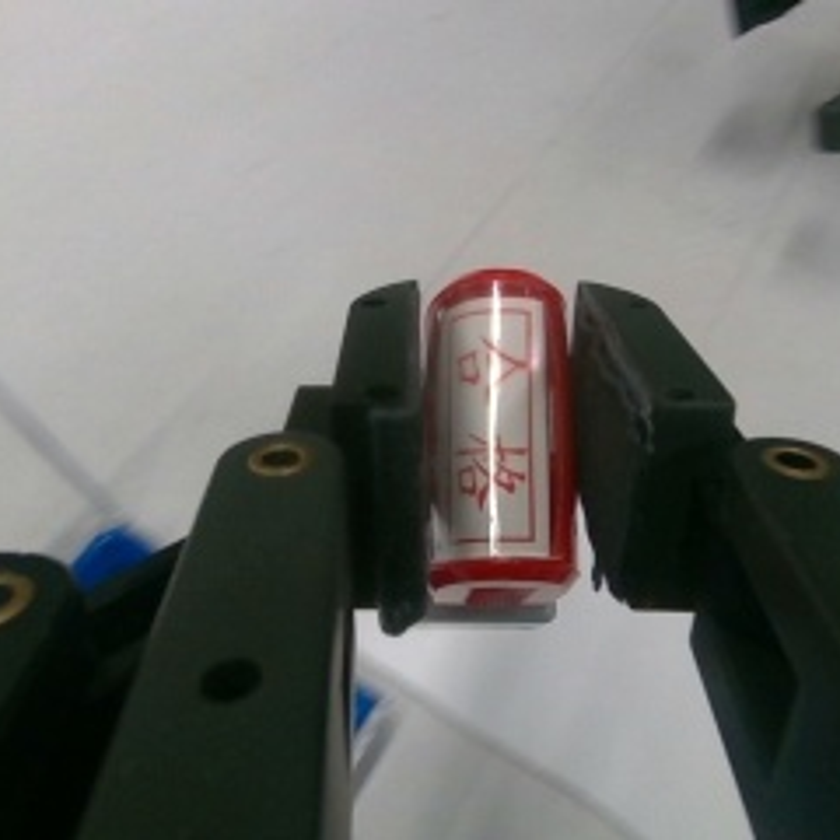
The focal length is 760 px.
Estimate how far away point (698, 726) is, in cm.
19.5
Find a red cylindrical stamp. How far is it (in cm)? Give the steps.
Pixel: (498, 421)
Edge pixels: (502, 271), (502, 603)
Size in pixels = 603 − 271 = 332 px
True size ≈ 4.7 cm
Distance from the camera = focal length × true size / size in pixels = 760 × 4.7 / 332 = 10.8 cm
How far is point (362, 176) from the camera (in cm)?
29.3
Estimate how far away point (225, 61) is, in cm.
32.3
